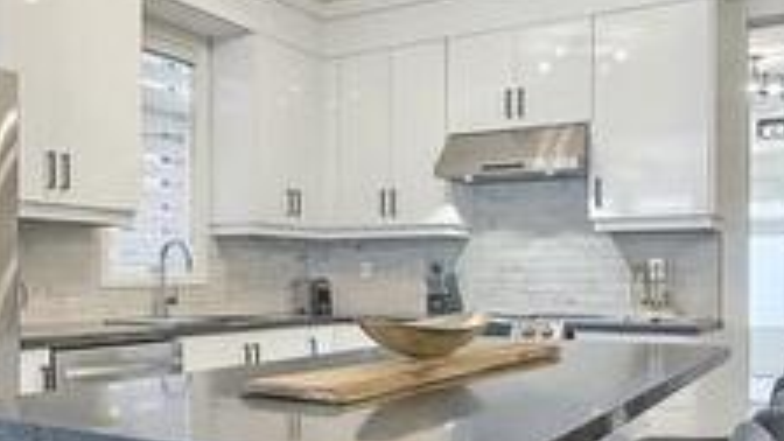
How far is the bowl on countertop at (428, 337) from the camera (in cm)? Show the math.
Edges: (358, 324), (483, 323)
Real size ≈ 27.7 cm
Size in pixels = √((483 - 358)² + (324 - 323)²) = 125 px
Focal length ≈ 910 px
Distance = focal length × real size / size in pixels = 910 × 27.7 / 125 = 201.7 cm
